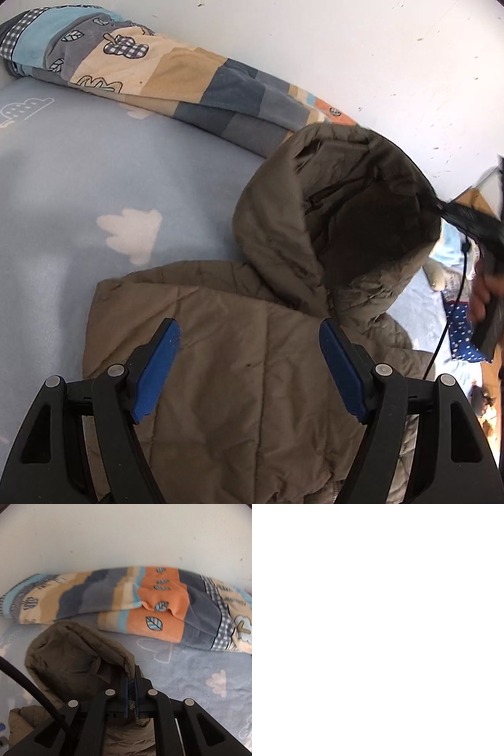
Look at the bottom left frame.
Given pixel x=192, y=657 and pixel x=79, y=616, the farther one from the lens is pixel x=79, y=616.
From the camera's viewpoint, the farther of pixel x=141, y=543 and the long patchwork blanket roll @ x=150, y=604 is pixel x=141, y=543.
Between pixel x=136, y=594 and pixel x=144, y=706, the one lying at greater depth is pixel x=136, y=594.
